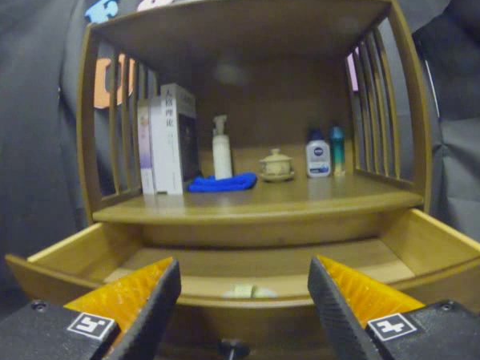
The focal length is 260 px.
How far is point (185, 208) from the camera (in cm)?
41.9
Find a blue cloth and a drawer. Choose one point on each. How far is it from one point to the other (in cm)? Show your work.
Blue cloth: pixel (223, 183), depth ≈ 55.5 cm
Drawer: pixel (258, 268), depth ≈ 37.2 cm
Offset across the image ≈ 15.5 cm
Depth offset = 55.5 - 37.2 = 18.3 cm
Total distance = sqrt(offset across the image^2 + depth offset^2) = sqrt(15.5^2 + 18.3^2) = 24.0 cm
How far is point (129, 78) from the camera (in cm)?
55.5
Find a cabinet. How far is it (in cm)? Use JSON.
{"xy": [250, 108], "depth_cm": 66.6}
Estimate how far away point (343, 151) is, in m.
0.631
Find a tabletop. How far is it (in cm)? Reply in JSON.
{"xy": [291, 196], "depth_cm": 45.8}
